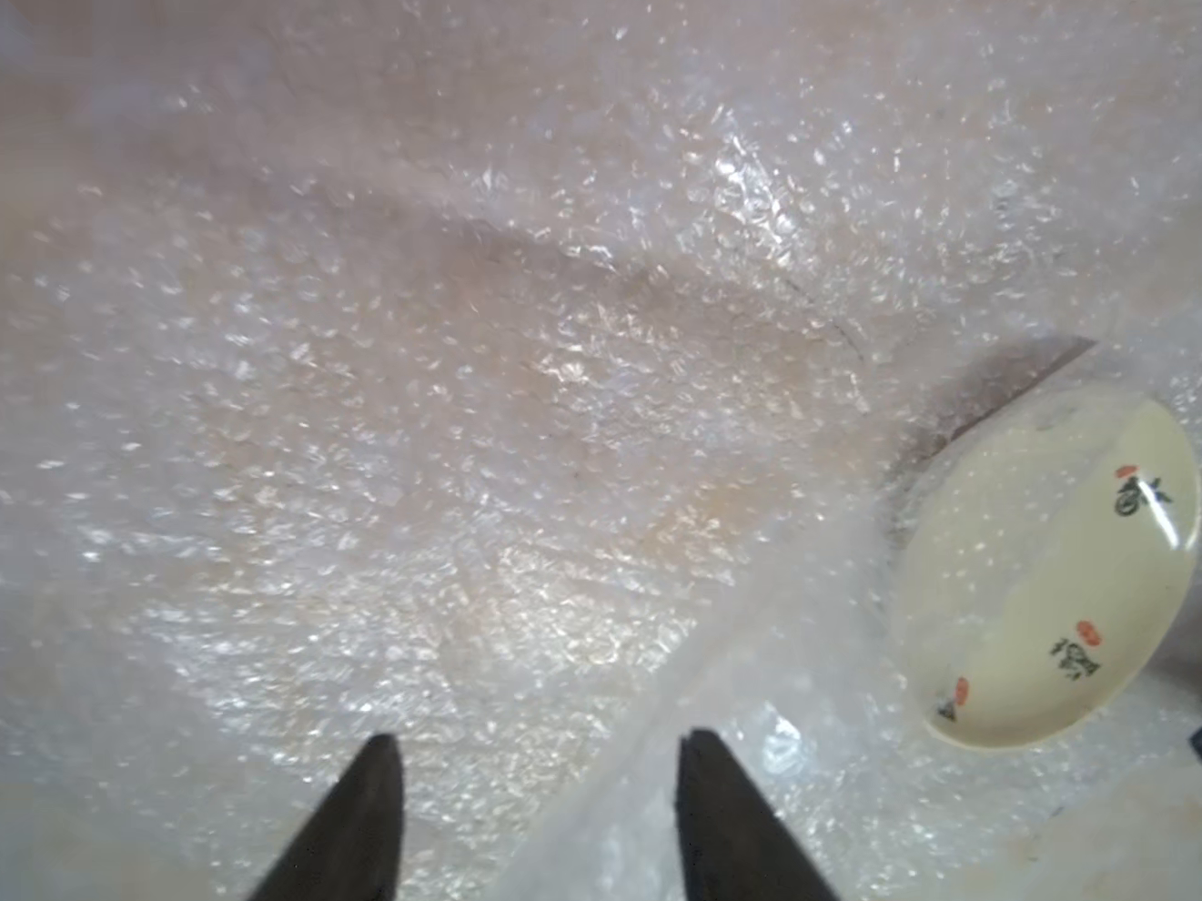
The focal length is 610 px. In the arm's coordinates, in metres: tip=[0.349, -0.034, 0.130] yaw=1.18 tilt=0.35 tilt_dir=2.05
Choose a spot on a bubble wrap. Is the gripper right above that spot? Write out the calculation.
Bubble wrap: pixel (416, 277)
Where the gripper would land: (456, 506)
Gap right in the image ≈ -0.011 m
Gap up in the image ≈ 0.071 m
Image right, in the arm's axes = (cos(yaw), sin(yaw)) = (cos(1.18), sin(1.18)) = (0.381, 0.925)
Image up, in the arm's axes = (-sin(yaw), cos(yaw)) = (-0.925, 0.381)
Move = gap right × image right + gap up × image up = -0.011 × (0.381, 0.925) + 0.071 × (-0.925, 0.381) = (-0.070, 0.017) m
New position = tip + move = (0.349, -0.034) + (-0.070, 0.017) = (0.279, -0.017) m
Distance to move = √((-0.070)² + 0.017²) = 0.072 m
Lined up (within 0.02 m)? 0.072 ≥ 0.02, so no
